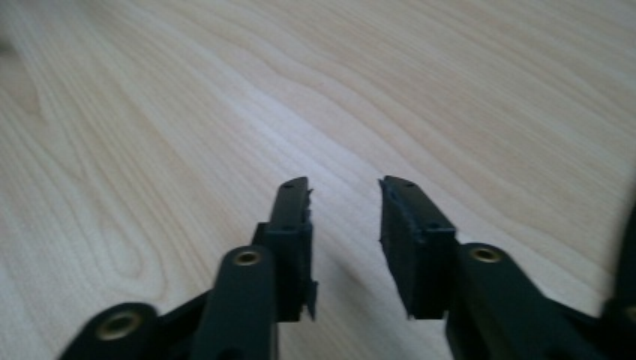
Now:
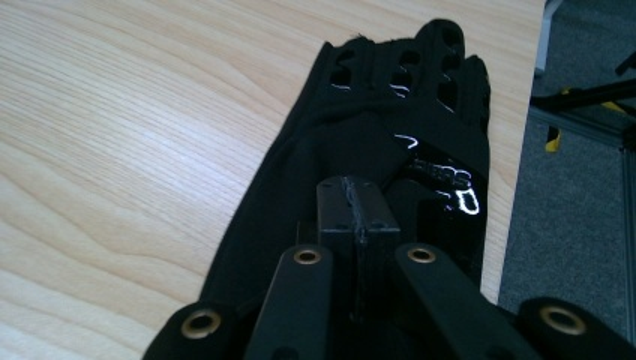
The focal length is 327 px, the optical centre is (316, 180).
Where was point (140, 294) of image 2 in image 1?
[536, 264]
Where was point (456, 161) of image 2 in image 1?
out of view
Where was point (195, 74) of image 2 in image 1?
[537, 73]
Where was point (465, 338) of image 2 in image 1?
on the gripper
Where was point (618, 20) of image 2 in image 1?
out of view
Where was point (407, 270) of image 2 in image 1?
on the gripper
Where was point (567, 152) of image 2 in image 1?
out of view
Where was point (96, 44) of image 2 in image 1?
[441, 28]
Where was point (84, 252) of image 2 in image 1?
[477, 211]
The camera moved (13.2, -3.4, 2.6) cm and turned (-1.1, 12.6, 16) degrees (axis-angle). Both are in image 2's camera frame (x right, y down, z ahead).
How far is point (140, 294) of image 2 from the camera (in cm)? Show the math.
Match in image 1: (536, 264)
Lens distortion: small
Corrected for the turn = (536, 264) rotated by (1.1, -12.6, -16) degrees = (455, 201)
Disparity in x = 455 − 140 = 315 px
Pixels from centre = 455 − 316 = 139 px
Depth = (focal length × move right − pixels from centre × move ahead) / disparity = (327 × 13.2 − 139 × 2.6) / 315 = (4316.4 − 361.4) / 315 = 3955 / 315 = 12.6 cm
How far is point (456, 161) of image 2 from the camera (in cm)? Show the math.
Match in image 1: out of view, so can't triangulate
Depth by eye ≈ 16.5 cm
